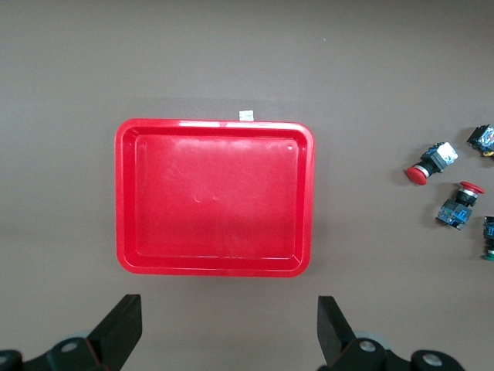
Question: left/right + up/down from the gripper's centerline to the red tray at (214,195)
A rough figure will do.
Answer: left by 5 centimetres, then up by 2 centimetres

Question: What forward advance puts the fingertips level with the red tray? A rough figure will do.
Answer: 37 centimetres

